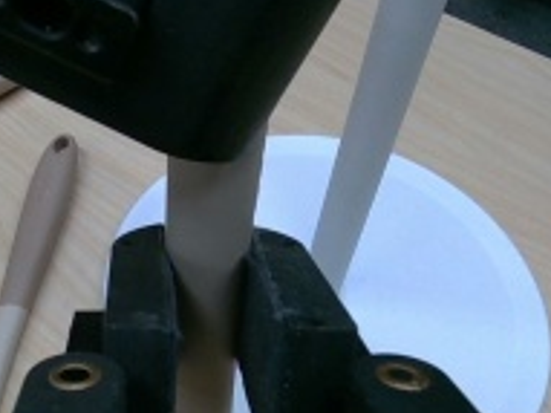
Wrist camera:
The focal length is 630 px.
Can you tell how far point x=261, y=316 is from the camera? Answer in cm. 8.3 cm
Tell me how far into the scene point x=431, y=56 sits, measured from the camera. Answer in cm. 46.6 cm
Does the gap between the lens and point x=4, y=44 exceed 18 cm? No
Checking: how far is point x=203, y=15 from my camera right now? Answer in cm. 8.1 cm
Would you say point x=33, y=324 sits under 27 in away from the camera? Yes
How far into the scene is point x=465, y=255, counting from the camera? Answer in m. 0.339 m
